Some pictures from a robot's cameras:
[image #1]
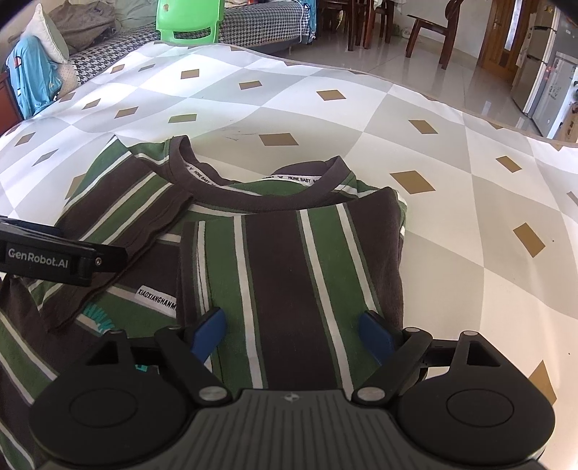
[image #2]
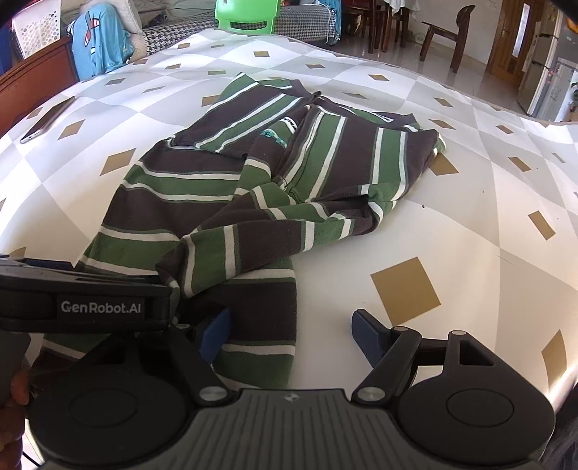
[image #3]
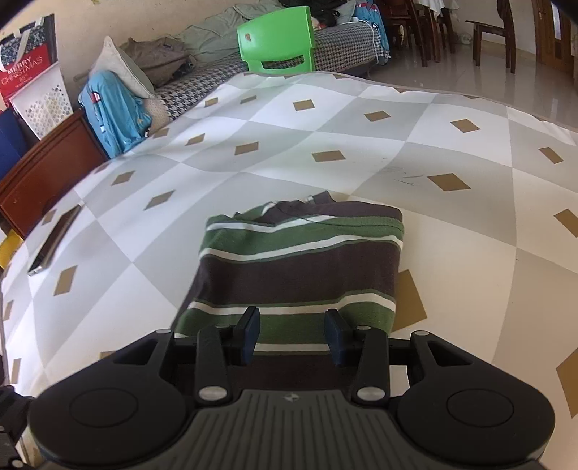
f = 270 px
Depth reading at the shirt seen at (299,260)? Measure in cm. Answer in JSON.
{"result_cm": 17.8}
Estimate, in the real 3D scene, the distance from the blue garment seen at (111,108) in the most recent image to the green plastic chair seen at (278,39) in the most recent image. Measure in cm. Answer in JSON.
{"result_cm": 53.2}
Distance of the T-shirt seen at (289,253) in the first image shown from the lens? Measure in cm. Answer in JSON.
{"result_cm": 18.2}
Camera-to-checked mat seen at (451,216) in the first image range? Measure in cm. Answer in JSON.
{"result_cm": 23.8}
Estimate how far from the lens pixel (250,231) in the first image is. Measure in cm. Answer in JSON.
{"result_cm": 19.3}
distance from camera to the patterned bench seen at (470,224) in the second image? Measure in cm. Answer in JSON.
{"result_cm": 22.1}
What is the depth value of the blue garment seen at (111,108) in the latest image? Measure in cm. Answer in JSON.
{"result_cm": 52.8}
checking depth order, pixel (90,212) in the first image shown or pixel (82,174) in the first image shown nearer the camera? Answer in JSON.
{"result": "pixel (90,212) in the first image shown"}
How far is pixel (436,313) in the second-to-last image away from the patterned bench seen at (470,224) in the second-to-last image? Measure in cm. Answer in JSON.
{"result_cm": 11.5}
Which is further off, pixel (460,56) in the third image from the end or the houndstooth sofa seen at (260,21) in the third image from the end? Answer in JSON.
{"result": "pixel (460,56) in the third image from the end"}
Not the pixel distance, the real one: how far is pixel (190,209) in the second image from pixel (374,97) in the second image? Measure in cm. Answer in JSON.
{"result_cm": 44.0}
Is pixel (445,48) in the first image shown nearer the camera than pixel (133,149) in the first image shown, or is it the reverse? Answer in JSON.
{"result": "pixel (133,149) in the first image shown"}
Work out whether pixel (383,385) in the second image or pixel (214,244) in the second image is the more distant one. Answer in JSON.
{"result": "pixel (214,244) in the second image"}
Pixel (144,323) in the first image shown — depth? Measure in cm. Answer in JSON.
{"result_cm": 15.3}
